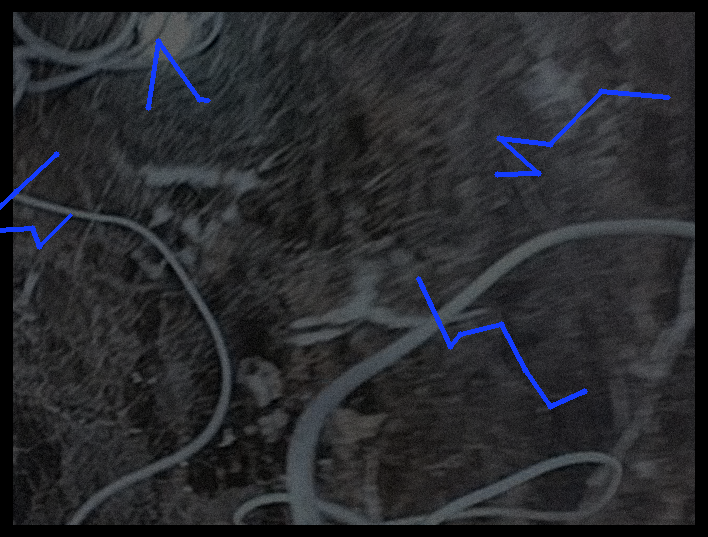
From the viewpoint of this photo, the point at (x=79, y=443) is 21.9 cm away.
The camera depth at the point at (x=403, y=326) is 25.1 cm.
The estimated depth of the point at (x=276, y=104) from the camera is 24.5 cm.
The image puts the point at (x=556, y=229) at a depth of 27.1 cm.
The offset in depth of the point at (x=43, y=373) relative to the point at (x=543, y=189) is -5.4 cm.
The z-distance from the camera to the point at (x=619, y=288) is 27.8 cm.
